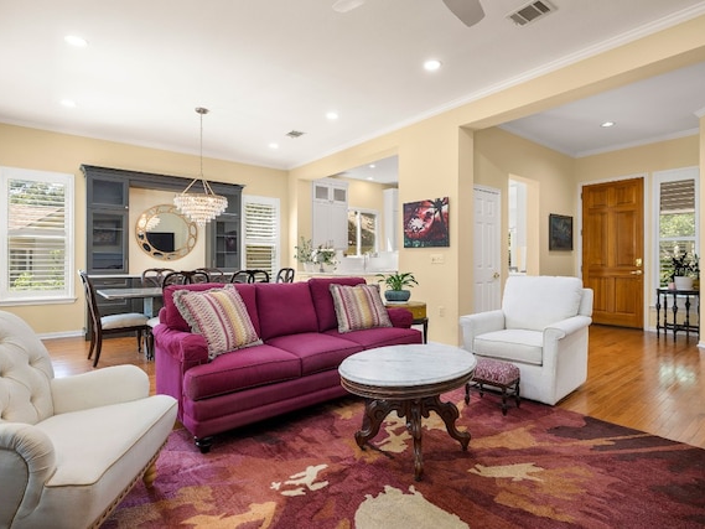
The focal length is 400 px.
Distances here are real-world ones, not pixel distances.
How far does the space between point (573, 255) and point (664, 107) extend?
109 inches

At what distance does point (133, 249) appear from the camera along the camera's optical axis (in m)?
6.50

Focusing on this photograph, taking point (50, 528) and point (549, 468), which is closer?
point (50, 528)

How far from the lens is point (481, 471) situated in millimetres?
2104

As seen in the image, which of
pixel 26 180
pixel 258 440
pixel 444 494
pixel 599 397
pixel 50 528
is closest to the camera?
pixel 50 528

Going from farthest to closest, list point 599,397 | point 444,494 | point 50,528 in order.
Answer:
point 599,397
point 444,494
point 50,528

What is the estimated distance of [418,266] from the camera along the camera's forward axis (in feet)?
17.3

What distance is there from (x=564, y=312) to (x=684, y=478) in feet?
4.90

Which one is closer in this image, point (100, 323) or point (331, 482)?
point (331, 482)

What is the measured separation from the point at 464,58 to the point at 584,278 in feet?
16.5

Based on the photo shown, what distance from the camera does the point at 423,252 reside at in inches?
205

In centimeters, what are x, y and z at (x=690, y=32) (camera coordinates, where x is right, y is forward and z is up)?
(255, 297, 174)

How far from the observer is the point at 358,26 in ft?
10.7

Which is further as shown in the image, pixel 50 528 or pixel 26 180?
pixel 26 180

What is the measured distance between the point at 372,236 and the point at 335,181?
1.77m

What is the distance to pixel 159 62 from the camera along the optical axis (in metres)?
3.87

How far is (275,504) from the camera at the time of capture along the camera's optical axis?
185cm

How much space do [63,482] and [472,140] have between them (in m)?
4.90

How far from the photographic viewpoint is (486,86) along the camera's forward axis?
433cm

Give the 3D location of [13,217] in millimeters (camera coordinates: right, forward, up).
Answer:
(-4574, 5545, 636)

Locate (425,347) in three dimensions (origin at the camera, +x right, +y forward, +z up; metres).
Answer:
(0.49, 2.66, -0.55)

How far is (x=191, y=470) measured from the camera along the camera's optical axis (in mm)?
2174

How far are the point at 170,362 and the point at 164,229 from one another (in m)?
4.67
